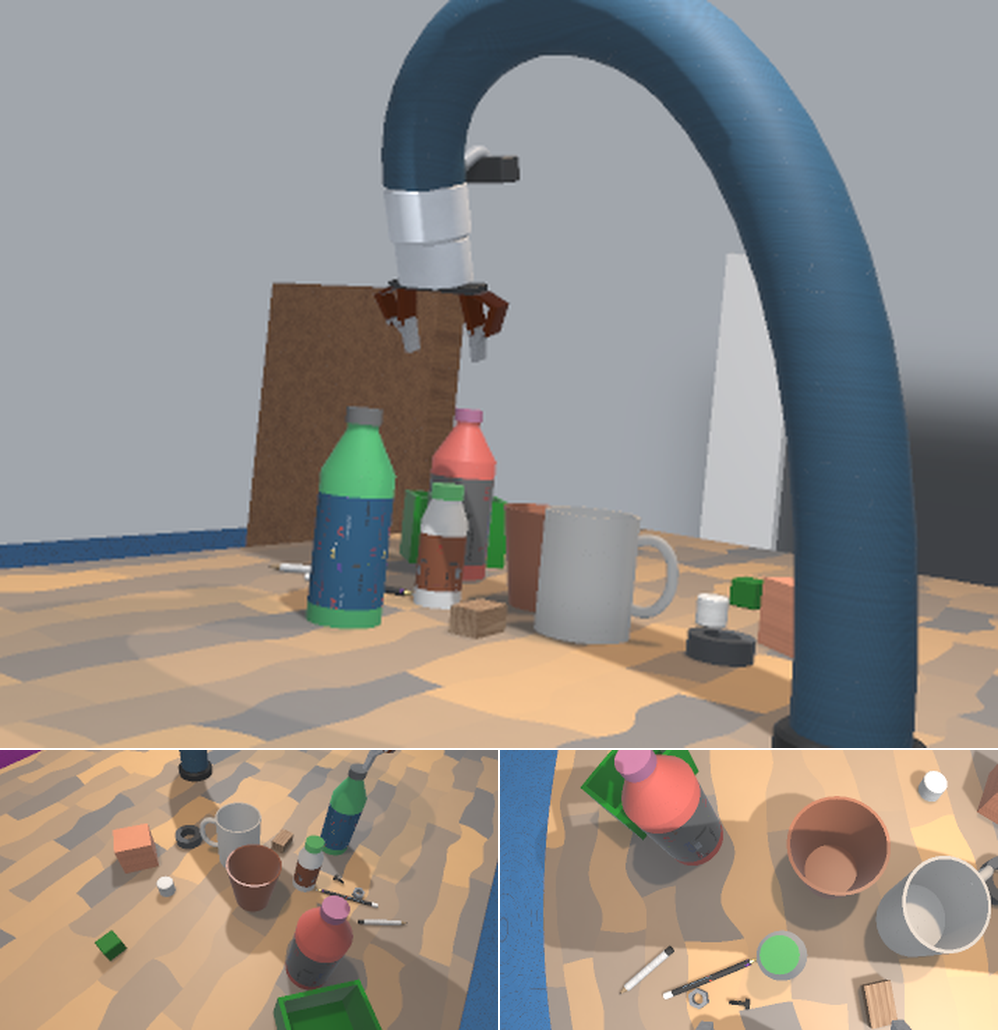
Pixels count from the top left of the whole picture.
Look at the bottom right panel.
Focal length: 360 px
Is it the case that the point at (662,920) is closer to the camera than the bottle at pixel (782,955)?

no

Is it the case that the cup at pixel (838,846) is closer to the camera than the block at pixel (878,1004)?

no

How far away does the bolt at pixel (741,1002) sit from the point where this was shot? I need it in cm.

36.6 cm

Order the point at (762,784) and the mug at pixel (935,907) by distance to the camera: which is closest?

the mug at pixel (935,907)

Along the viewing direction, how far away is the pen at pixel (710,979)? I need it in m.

0.377 m

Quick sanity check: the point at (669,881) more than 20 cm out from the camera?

yes

